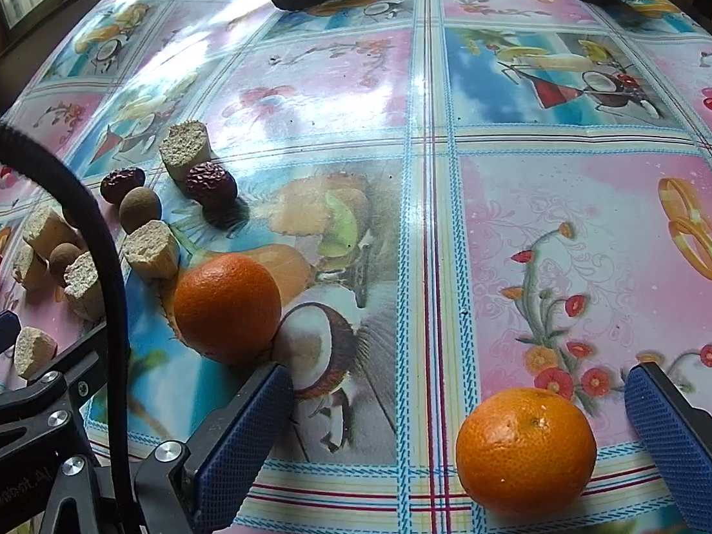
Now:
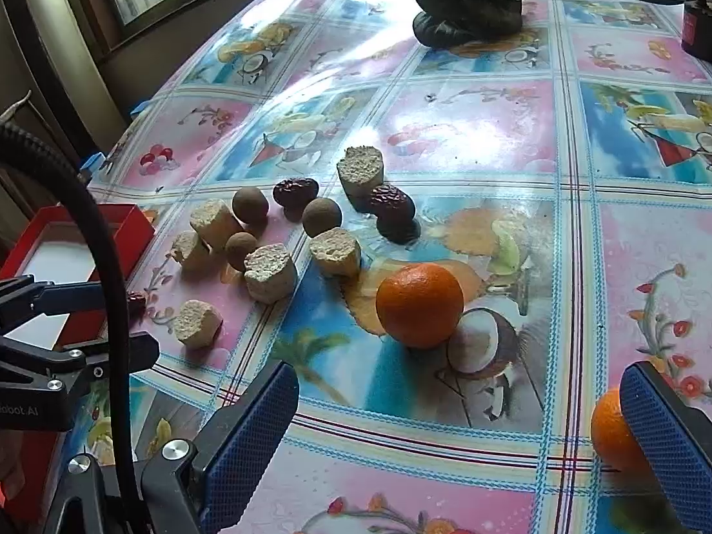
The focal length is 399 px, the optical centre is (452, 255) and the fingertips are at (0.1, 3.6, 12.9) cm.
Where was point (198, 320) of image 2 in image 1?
[30, 350]
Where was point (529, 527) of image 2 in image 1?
out of view
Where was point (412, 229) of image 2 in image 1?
[235, 211]
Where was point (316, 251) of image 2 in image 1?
[128, 253]
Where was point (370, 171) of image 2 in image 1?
[192, 149]
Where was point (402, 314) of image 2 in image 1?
[194, 324]
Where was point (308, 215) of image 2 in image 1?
[123, 211]
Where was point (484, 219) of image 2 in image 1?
[315, 190]
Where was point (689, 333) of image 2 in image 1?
[587, 311]
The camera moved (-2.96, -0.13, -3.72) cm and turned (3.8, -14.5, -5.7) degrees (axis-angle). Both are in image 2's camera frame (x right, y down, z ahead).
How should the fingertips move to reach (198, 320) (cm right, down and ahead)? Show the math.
Match in image 1: (30, 350)
Lens distortion: too large to triangulate
Estimated depth ~ 17.3 cm
Right of the camera ~ -13.0 cm
Down from the camera ~ 3.4 cm
Offset = (right, down, depth) - fingertips = (-13.0, 3.4, 17.3) - (0.1, 3.6, 12.9) = (-13.1, -0.2, 4.4) cm
Between the fingers? no
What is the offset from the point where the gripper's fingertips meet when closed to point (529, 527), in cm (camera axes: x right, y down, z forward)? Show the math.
Match in image 1: out of view, so can't triangulate
Estimated depth ~ 11.1 cm
Right of the camera ~ 2.6 cm
Down from the camera ~ 9.3 cm
Offset = (right, down, depth) - fingertips = (2.6, 9.3, 11.1) - (0.1, 3.6, 12.9) = (2.5, 5.7, -1.8) cm
Between the fingers? no
